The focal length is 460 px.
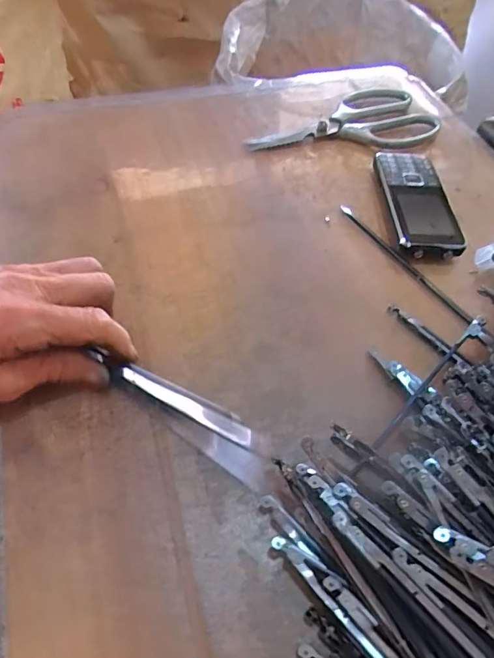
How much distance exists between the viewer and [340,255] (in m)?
0.37

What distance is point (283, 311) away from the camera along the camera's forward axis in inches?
12.89

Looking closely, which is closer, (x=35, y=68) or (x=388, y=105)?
(x=388, y=105)

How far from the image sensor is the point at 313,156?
439 mm

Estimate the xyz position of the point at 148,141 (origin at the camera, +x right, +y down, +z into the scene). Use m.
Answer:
(-0.090, -0.172, 0.422)

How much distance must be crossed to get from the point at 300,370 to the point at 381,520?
10.9 centimetres

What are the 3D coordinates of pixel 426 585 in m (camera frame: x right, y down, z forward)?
(0.079, 0.112, 0.202)

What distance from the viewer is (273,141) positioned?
0.45 metres

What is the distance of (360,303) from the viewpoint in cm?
33.9

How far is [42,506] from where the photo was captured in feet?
0.80

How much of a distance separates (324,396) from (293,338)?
4.7 cm

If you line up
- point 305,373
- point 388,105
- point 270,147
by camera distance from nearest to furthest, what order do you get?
point 305,373, point 270,147, point 388,105

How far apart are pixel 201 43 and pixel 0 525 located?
0.83 m

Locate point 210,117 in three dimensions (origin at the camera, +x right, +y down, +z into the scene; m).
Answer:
(-0.035, -0.207, 0.453)

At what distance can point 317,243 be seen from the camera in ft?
1.22

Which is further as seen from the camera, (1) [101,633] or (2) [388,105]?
(2) [388,105]

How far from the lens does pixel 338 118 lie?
46.5 cm

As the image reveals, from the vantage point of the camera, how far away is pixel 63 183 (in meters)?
0.39

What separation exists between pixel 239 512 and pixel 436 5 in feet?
6.21

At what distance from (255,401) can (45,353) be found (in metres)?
0.13

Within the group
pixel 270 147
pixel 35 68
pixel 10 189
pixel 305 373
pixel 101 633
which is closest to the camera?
pixel 101 633

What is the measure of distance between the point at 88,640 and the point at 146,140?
380 millimetres

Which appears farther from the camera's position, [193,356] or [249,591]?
[193,356]
